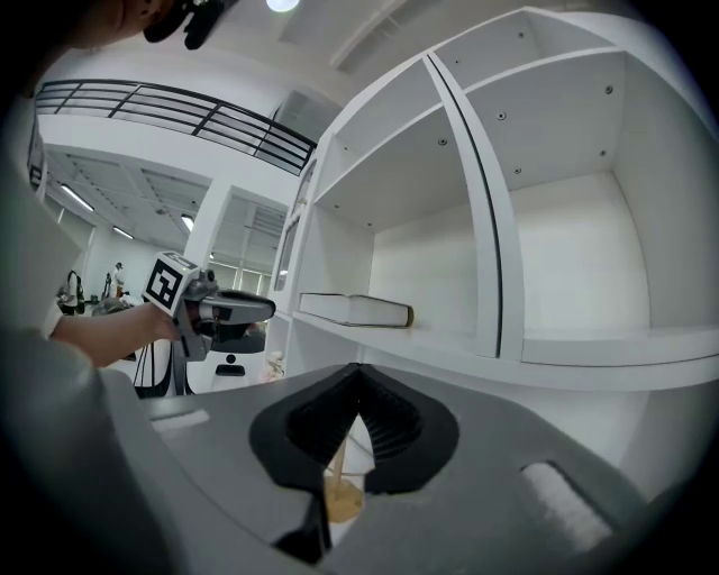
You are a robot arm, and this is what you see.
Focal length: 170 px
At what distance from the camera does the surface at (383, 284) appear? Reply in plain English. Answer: Roughly 50.7cm.
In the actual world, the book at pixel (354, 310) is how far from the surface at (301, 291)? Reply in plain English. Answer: I get 22.2cm.
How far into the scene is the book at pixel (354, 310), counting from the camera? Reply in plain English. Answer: Estimated at 24.1cm.
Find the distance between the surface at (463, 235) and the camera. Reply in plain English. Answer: 34.1cm, roughly.
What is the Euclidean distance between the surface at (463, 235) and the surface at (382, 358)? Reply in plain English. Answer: Looks like 38.9cm.
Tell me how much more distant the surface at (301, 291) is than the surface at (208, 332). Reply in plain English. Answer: About 20.0cm.
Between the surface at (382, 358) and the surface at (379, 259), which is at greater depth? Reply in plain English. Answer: The surface at (379, 259) is further.
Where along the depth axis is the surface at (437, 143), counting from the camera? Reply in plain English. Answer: 21.7cm or so.
